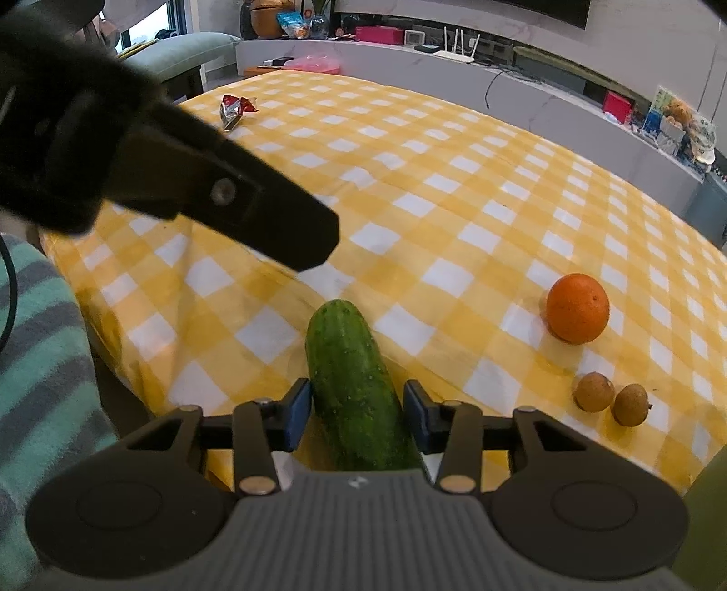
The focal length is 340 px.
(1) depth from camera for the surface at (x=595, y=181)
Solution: Approx. 0.347 m
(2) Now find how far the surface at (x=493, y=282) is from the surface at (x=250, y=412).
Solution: Approx. 0.184 m
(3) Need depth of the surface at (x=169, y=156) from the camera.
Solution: Approx. 0.106 m
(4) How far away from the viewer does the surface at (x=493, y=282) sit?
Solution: Approx. 0.218 m
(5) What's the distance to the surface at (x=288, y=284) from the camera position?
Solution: Approx. 0.208 m
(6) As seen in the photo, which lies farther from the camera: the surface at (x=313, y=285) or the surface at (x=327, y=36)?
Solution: The surface at (x=327, y=36)
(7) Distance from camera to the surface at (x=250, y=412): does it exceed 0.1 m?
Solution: No
